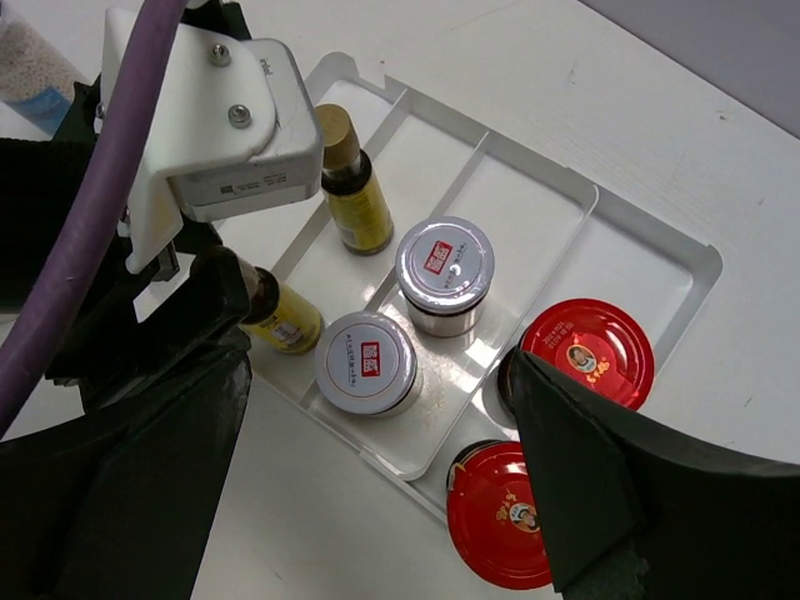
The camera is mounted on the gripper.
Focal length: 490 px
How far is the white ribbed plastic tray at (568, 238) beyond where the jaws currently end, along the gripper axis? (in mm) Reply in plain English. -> Ignoring sideways offset, the white ribbed plastic tray is ahead of the fingertips along the gripper's pointing direction by 215mm.
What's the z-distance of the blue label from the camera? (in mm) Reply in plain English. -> The distance from the camera to the blue label comes out to 389mm.
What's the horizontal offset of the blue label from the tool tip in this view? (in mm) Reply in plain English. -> Compared with the fingertips, the blue label sits off to the side by 281mm left.
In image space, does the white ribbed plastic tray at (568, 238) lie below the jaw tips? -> No.
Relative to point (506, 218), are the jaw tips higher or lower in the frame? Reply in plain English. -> The jaw tips are lower in the frame.
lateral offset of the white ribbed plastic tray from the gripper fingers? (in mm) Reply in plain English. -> Laterally, the white ribbed plastic tray lies away from the gripper tips by 142mm right.
